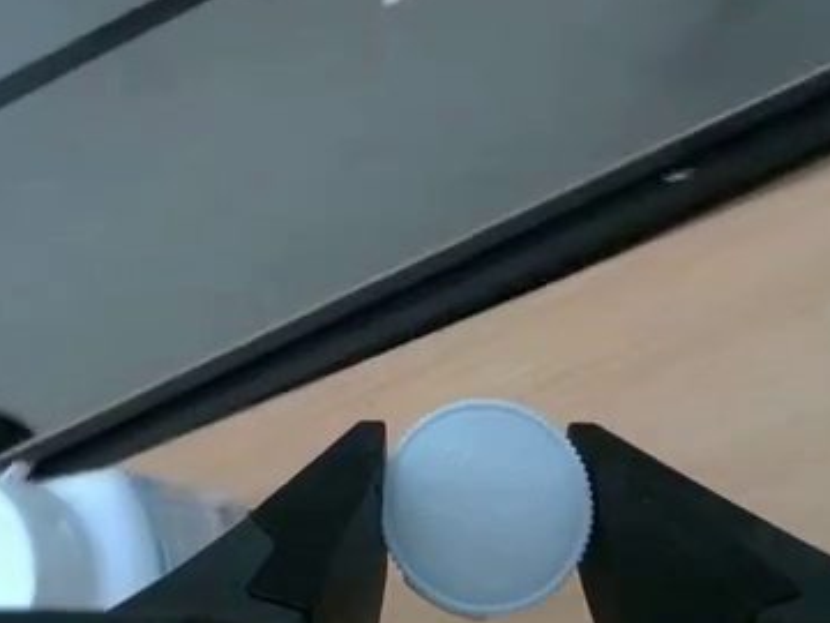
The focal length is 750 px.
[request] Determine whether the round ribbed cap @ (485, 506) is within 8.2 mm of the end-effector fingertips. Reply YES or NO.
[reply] NO
